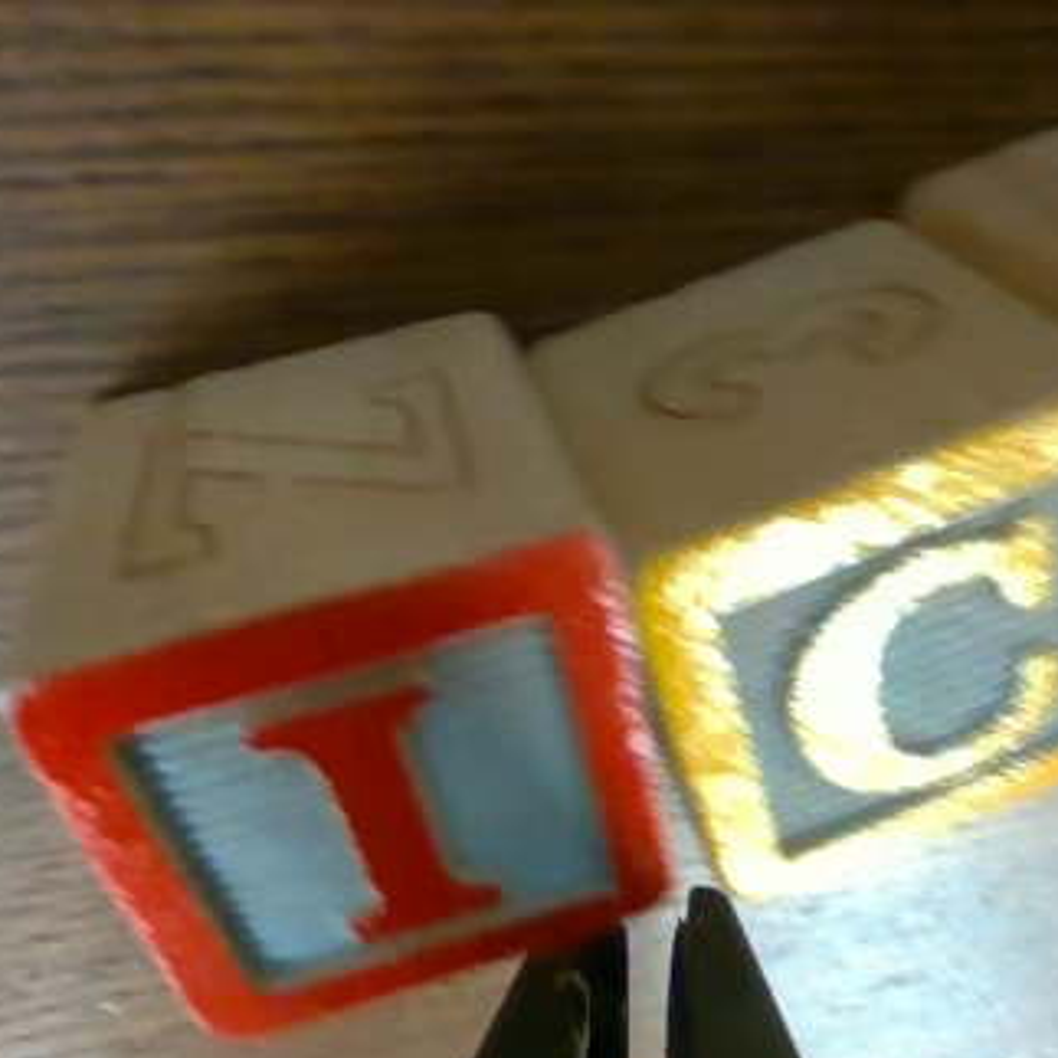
Query: How wide must the gripper open to fit around the block at (325, 689)?
Result: Around 29 millimetres across.
